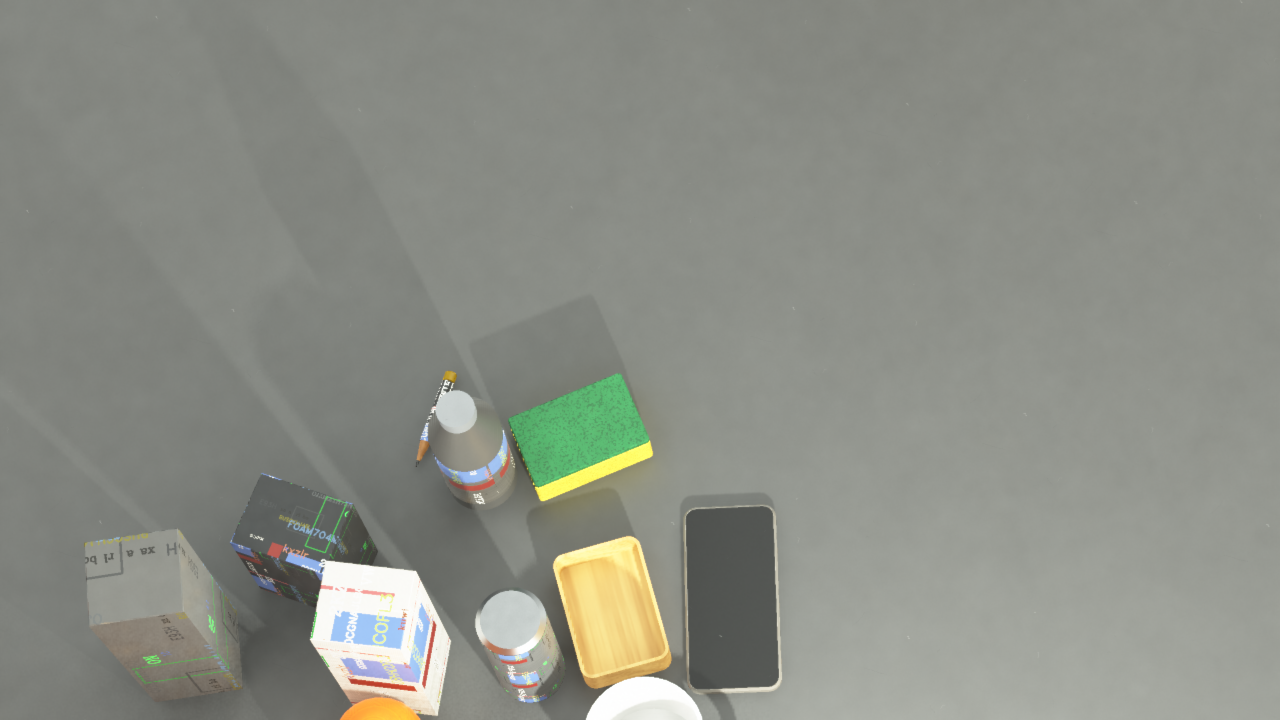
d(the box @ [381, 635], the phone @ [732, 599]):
0.31 m
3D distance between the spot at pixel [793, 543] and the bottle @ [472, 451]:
0.27 m
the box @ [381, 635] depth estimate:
2.11 m
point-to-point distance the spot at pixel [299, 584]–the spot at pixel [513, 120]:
0.46 m
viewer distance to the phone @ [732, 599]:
2.27 m
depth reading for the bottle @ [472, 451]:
2.23 m
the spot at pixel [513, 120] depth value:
2.46 m
